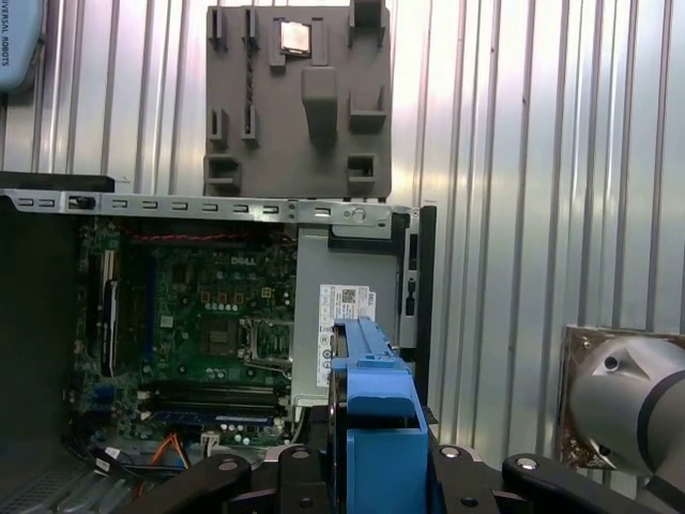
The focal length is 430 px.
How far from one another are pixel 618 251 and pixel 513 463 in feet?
1.551

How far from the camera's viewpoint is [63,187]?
1.074 feet

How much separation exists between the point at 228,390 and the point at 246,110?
303 millimetres

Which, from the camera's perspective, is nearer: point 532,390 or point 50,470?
point 50,470

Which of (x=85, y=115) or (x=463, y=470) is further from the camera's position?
(x=85, y=115)

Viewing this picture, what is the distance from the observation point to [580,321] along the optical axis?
1.597ft

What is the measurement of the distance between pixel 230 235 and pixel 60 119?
32.1cm

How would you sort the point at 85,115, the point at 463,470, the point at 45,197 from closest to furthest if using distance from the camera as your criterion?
the point at 463,470 → the point at 45,197 → the point at 85,115

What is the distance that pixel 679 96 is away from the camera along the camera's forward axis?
0.492m

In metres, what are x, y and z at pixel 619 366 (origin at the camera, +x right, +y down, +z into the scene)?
(0.291, 0.109, 0.438)

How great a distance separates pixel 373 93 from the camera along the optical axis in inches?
18.85

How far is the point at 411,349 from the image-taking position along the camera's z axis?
1.037 ft

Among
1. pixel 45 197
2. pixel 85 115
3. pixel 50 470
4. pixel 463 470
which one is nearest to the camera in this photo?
pixel 463 470

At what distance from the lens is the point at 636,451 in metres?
0.398

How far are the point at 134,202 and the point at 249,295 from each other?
0.182 metres

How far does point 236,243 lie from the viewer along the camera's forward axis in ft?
1.045

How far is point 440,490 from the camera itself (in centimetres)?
9.8

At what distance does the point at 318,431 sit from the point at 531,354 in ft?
1.382

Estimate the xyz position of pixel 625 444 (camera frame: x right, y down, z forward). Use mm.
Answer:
(278, 178, 408)

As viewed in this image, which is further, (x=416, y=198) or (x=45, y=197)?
(x=416, y=198)

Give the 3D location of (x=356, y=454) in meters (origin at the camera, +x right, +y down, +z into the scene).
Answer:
(0.005, 0.052, 0.114)

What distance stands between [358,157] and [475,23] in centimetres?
22.6

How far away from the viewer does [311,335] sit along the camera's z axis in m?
0.323
